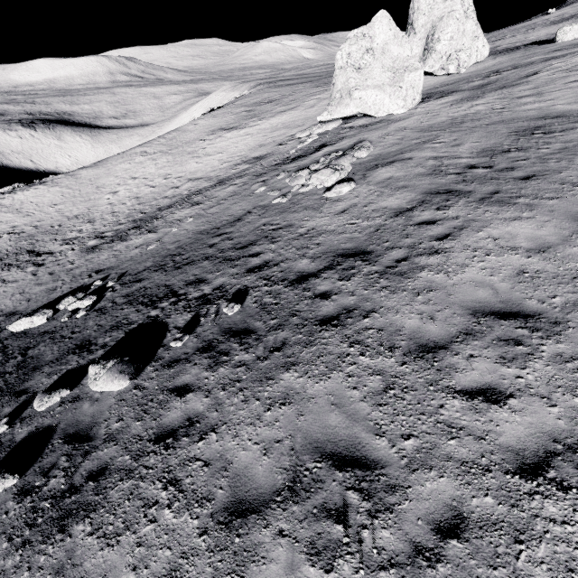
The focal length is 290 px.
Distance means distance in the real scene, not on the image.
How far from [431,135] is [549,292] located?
11.9m

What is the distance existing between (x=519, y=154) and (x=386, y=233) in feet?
21.8

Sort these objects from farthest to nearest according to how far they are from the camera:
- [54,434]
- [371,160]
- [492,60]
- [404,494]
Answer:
[492,60] → [371,160] → [54,434] → [404,494]

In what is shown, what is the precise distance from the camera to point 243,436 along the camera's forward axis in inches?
203

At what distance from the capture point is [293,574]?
3.54 m

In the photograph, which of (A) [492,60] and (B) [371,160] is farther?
(A) [492,60]

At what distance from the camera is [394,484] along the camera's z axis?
398cm

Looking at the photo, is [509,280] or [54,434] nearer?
[509,280]

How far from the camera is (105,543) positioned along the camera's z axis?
4402 millimetres

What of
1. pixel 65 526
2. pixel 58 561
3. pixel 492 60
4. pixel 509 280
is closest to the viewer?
pixel 58 561

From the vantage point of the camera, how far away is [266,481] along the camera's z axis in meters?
4.46

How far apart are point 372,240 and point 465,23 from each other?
29.5 m

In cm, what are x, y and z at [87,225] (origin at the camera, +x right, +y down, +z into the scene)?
(-1876, -592, 2686)

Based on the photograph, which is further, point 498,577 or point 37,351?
point 37,351

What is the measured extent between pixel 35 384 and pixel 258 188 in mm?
14424

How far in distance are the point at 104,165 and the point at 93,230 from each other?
63.1 ft

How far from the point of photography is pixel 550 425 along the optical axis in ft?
13.2

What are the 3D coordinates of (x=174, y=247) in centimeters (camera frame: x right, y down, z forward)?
(-606, -223, 1532)

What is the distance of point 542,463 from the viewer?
3.72 meters

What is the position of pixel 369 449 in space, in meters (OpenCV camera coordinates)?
(1.24, 2.45, 4.42)

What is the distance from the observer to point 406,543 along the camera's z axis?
11.4 feet

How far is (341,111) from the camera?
69.1 feet

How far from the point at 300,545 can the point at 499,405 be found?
3502mm
